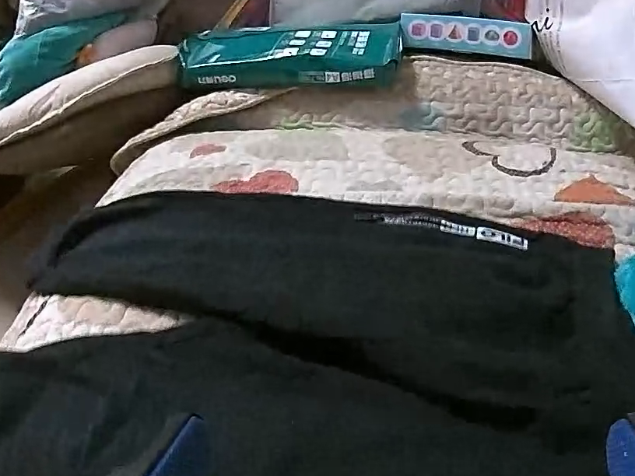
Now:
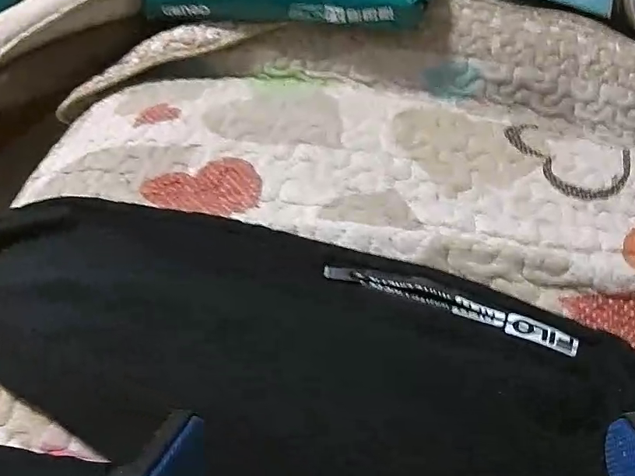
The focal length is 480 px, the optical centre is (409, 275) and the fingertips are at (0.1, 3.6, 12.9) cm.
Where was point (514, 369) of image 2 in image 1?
[485, 255]
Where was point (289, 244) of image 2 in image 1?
[328, 204]
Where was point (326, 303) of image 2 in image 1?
[357, 232]
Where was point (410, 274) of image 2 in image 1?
[410, 211]
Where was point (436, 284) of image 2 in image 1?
[427, 214]
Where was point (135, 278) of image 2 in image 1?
[211, 235]
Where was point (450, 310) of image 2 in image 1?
[438, 228]
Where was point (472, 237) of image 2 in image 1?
[447, 194]
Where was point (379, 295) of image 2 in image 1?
[389, 226]
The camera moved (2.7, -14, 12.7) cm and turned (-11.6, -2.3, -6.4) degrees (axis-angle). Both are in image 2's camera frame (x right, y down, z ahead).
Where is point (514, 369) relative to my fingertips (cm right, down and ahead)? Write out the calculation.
Same point in image 1: (485, 255)
Lens distortion: small
With the camera's turn undone = (485, 255) rotated by (11.6, 2.3, 6.4) degrees = (515, 165)
Parallax in y = 165 − 369 = -204 px
Pixels from centre = 165 − 275 = -110 px
Depth = (focal length × move down − pixels from centre × move ahead) / parallax = (480 × (-14) − (-110) × 12.7) / (-204) = (-6720 − (-1397)) / (-204) = -5323 / (-204) = 26.1 cm
Right of the camera ≈ 5.9 cm
Down from the camera ≈ 5.3 cm
From the fingertips = (right, down, depth) − fingertips = (5.9, 5.3, 26.1) − (0.1, 3.6, 12.9) = (5.8, 1.7, 13.2) cm
Would the fingertips close on that exact spot? no
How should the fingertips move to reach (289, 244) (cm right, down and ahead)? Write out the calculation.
Same point in image 1: (328, 204)
Lens distortion: small
With the camera's turn undone = (328, 204) rotated by (11.6, 2.3, 6.4) degrees = (358, 93)
Parallax in y = 93 − 244 = -151 px
Pixels from centre = 93 − 275 = -182 px
Depth = (focal length × move down − pixels from centre × move ahead) / parallax = (480 × (-14) − (-182) × 12.7) / (-151) = (-6720 − (-2311.4)) / (-151) = -4408.6 / (-151) = 29.2 cm
Right of the camera ≈ -7.5 cm
Down from the camera ≈ -1.9 cm
From the fingertips = (right, down, depth) − fingertips = (-7.5, -1.9, 29.2) − (0.1, 3.6, 12.9) = (-7.6, -5.5, 16.3) cm
Would the fingertips close on that exact spot? no
